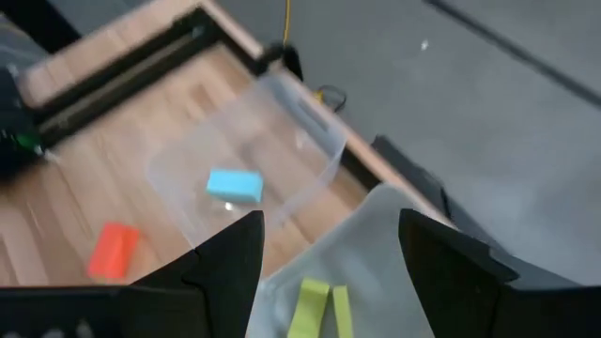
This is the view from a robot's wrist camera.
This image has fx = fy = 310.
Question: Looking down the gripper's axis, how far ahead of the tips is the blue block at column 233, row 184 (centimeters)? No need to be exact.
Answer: 25

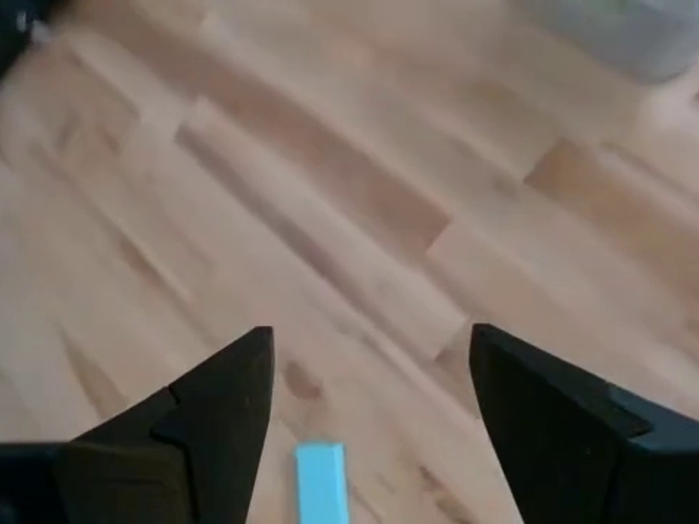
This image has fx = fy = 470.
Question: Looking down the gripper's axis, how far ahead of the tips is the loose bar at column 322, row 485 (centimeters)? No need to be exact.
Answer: 14

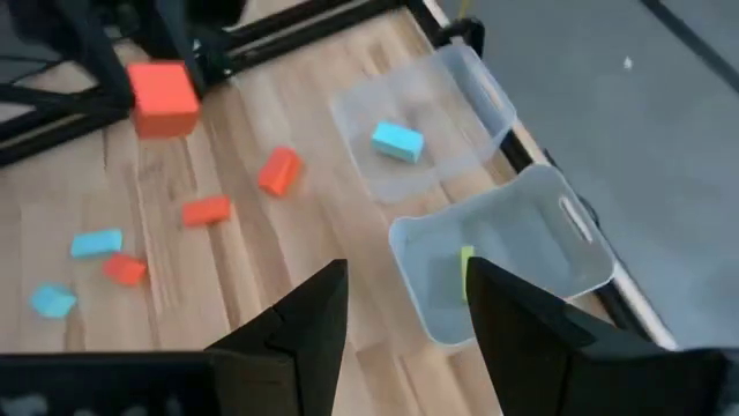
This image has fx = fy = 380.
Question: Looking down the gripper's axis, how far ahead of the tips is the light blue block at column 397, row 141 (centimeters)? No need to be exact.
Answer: 39

